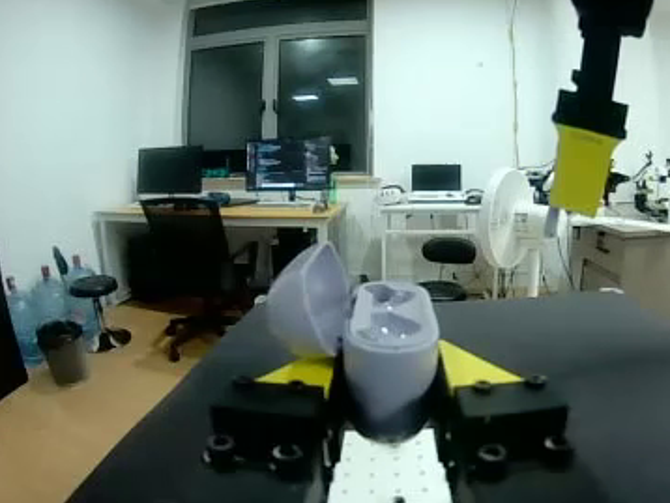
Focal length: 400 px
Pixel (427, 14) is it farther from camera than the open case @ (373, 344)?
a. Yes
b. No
a. Yes
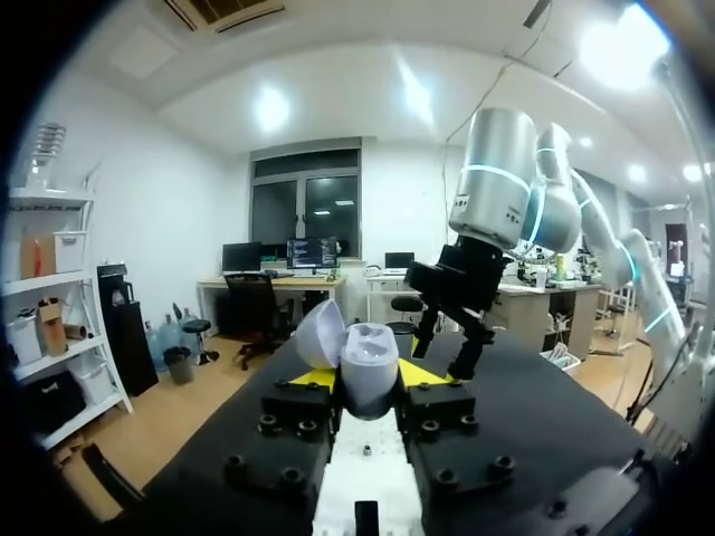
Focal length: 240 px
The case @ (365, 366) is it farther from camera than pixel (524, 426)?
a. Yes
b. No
b. No
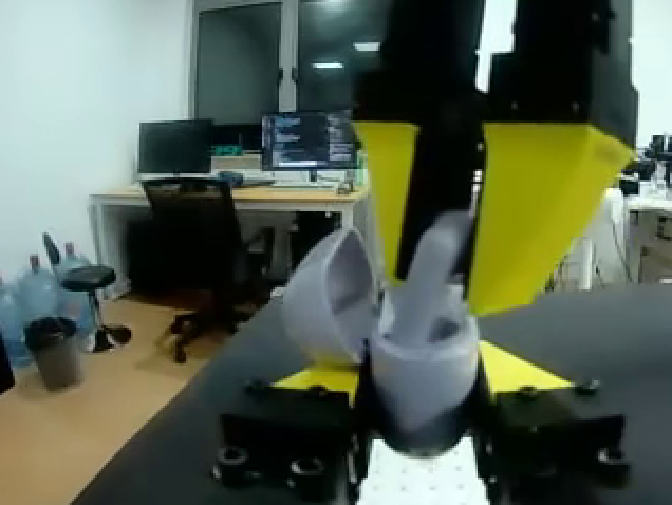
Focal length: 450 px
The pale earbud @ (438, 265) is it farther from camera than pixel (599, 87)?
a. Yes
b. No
a. Yes
